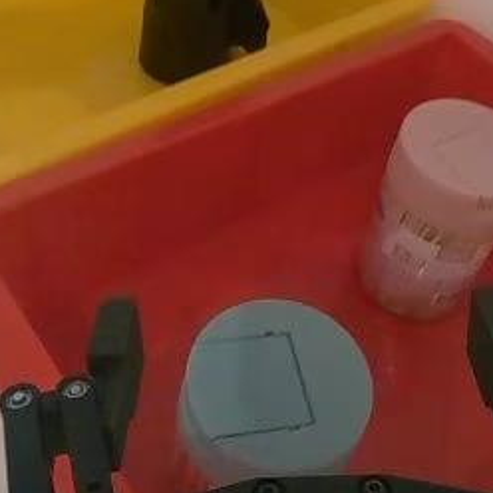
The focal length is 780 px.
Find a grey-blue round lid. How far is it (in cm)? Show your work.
Location: (277, 390)
Opposite edges: (180, 397), (370, 378)
Span in the image = √((370 - 180)² + (397 - 378)²) = 191 px
Actual span ≈ 5.0 cm
Depth = focal length · actual span / span in the image = 780 · 5.0 / 191 = 20.4 cm
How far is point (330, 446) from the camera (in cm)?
19.2
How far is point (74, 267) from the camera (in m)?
0.282
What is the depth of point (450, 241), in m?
0.277
